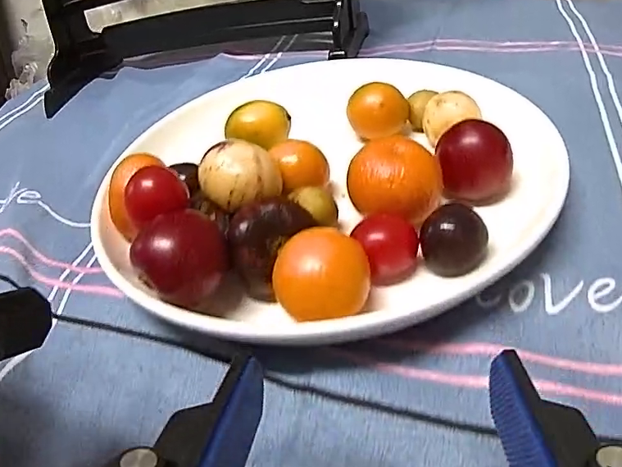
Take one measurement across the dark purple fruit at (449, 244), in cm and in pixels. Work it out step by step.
Actual size ≈ 3.1 cm
Edge pixels: (428, 266), (479, 215)
Size in the image = √((479 − 428)² + (266 − 215)²) = 72 px
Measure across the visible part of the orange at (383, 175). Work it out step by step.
Actual size ≈ 4.5 cm
Edge pixels: (347, 170), (441, 185)
Size in the image = √((441 − 347)² + (185 − 170)²) = 95 px
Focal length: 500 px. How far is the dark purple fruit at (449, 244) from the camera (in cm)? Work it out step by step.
Distance from the camera = focal length × actual size ÷ size in the image = 500 × 3.1 ÷ 72 = 21.5 cm
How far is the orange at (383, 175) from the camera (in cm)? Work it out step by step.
Distance from the camera = focal length × actual size ÷ size in the image = 500 × 4.5 ÷ 95 = 23.7 cm
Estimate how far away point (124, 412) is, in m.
0.182
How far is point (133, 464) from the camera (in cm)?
7.2
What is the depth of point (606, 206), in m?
0.246
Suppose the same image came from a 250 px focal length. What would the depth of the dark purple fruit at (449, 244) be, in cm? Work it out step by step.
Distance from the camera = focal length × actual size ÷ size in the image = 250 × 3.1 ÷ 72 = 10.8 cm
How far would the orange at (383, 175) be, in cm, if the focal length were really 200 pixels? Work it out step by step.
Distance from the camera = focal length × actual size ÷ size in the image = 200 × 4.5 ÷ 95 = 9.5 cm
